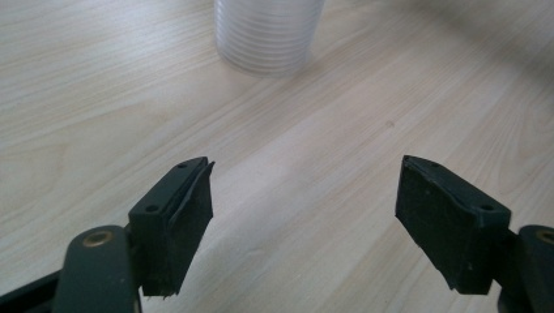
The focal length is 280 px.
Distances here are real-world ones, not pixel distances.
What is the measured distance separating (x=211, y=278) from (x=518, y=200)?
0.20m

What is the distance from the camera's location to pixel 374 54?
236mm

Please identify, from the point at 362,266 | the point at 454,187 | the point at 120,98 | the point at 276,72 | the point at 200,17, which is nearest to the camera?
the point at 454,187

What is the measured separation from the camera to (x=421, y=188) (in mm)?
86

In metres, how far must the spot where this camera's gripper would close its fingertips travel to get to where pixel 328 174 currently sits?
0.06

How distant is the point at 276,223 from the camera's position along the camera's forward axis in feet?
0.49

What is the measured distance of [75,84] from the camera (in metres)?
0.17

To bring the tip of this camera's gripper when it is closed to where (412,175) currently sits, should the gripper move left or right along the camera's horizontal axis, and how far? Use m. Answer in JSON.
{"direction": "right", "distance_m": 0.034}

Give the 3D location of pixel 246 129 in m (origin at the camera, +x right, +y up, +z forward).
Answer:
(-0.019, 0.017, 0.175)

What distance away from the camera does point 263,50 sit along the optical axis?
18.1 centimetres

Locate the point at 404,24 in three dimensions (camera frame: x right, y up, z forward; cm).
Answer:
(12.1, 12.6, 26.8)

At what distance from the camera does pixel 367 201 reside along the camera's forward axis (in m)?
0.16

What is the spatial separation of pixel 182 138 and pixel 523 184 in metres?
0.23

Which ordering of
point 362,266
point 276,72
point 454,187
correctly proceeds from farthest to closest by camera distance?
point 276,72 > point 362,266 > point 454,187

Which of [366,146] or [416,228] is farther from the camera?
[366,146]

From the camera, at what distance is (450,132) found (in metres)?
0.20

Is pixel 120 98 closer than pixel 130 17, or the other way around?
pixel 120 98

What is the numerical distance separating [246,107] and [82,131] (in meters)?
0.09

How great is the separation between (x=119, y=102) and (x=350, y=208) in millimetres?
150

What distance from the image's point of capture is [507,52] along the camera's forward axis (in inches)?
10.76

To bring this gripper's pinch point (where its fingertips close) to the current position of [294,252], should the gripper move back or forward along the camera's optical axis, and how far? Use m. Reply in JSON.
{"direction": "forward", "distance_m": 0.029}

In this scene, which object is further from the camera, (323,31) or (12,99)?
(323,31)

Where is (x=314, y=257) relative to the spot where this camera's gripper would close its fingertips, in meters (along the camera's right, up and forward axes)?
(0.009, -0.043, 0.029)

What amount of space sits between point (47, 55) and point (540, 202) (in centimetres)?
33.2

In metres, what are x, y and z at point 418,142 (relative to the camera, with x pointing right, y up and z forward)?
(0.097, 0.010, 0.194)

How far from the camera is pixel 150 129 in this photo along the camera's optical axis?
16.4 centimetres

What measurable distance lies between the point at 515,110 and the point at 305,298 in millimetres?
231
